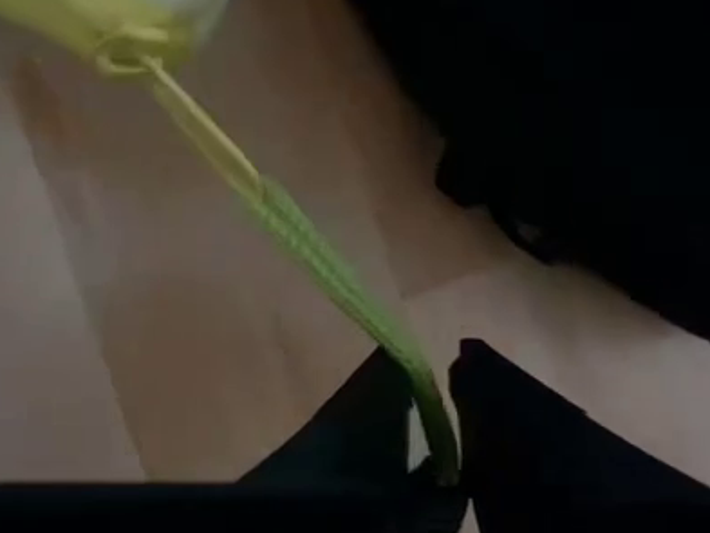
3D distance between pixel <311, 288> and pixel <355, 450>: 4.3 inches
camera depth of pixel <356, 434>: 2.7 inches
viewer distance to pixel <452, 501>: 3.7 inches
